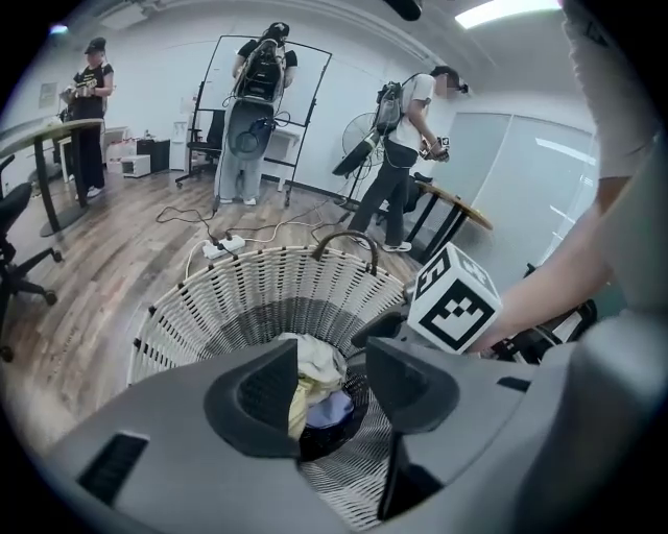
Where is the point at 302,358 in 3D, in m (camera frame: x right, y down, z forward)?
(-0.071, 0.219, 0.331)

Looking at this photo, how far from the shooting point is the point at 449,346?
0.375ft

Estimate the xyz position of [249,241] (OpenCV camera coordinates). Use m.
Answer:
(-0.504, -0.138, 0.892)

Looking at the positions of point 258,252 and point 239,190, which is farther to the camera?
point 239,190

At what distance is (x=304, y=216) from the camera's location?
4.860ft

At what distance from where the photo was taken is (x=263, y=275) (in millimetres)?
268

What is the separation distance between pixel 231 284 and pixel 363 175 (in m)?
2.835

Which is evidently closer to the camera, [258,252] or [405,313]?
[405,313]

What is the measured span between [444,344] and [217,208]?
4.959 feet

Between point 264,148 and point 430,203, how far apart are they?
69.29 inches

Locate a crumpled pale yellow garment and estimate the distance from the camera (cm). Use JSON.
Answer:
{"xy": [310, 366], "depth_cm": 33.2}

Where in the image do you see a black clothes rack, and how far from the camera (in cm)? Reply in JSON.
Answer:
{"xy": [304, 126], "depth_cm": 131.2}

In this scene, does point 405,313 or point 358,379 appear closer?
point 405,313

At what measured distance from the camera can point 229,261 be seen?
0.204 meters

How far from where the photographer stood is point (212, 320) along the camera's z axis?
8.50 inches

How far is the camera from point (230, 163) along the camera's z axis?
99.3 centimetres

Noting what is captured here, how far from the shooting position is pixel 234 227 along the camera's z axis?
94.5 cm

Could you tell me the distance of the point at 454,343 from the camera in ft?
0.366

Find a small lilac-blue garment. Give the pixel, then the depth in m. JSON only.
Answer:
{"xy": [331, 409], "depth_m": 0.341}

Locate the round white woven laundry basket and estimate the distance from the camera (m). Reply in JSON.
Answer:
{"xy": [262, 293], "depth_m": 0.291}

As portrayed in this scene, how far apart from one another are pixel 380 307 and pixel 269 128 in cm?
129.3
